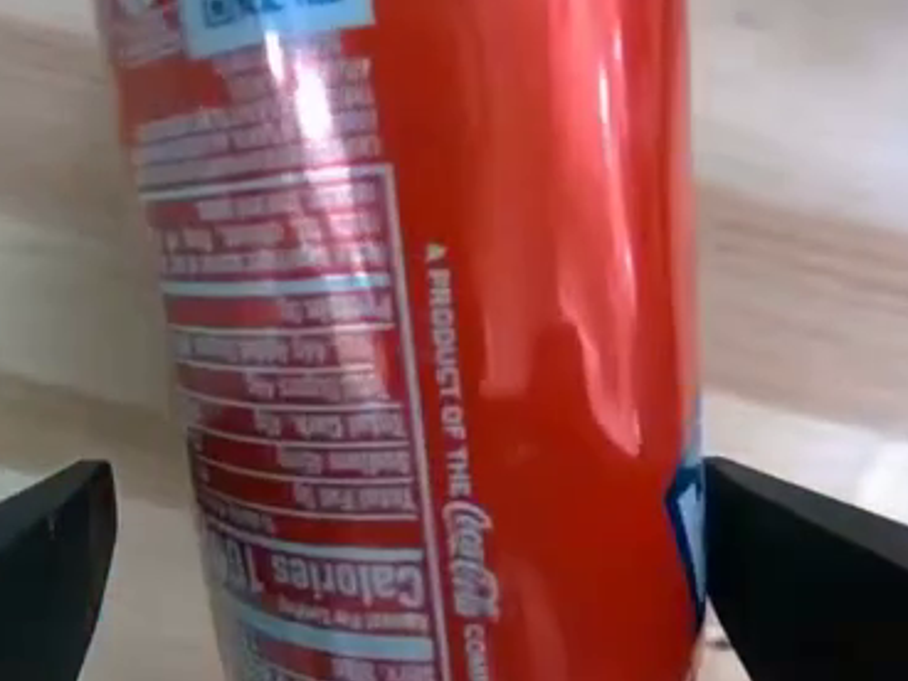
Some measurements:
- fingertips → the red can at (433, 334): 42 mm
